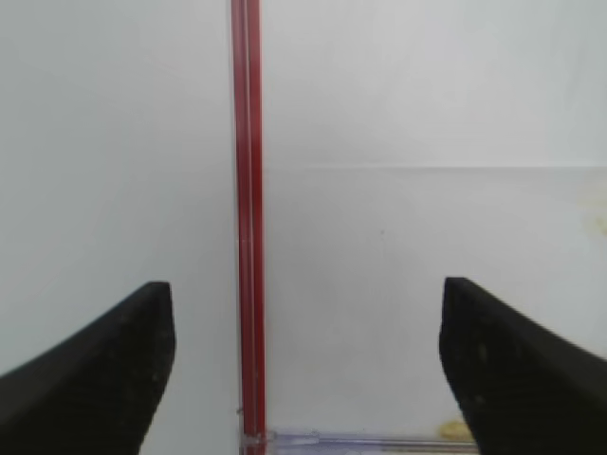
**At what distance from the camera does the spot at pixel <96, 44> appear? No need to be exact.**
The distance from the camera to the spot at pixel <96, 44> is 0.18 m.

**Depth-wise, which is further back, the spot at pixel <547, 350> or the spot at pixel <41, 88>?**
Comparing the spot at pixel <547, 350> with the spot at pixel <41, 88>, the object at greater depth is the spot at pixel <41, 88>.

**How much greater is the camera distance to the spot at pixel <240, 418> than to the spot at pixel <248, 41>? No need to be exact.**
The additional distance from the camera to the spot at pixel <240, 418>, beyond the spot at pixel <248, 41>, is 0.04 m.

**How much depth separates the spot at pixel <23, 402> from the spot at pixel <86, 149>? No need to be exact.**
Along the optical axis, the spot at pixel <86, 149> is offset behind the spot at pixel <23, 402> by 0.13 m.

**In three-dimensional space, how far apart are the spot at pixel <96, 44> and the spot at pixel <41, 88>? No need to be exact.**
As the crow flies, the spot at pixel <96, 44> to the spot at pixel <41, 88> is 0.03 m.

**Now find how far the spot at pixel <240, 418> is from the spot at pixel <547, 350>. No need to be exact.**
distance from the spot at pixel <547, 350> to the spot at pixel <240, 418> is roughly 0.18 m

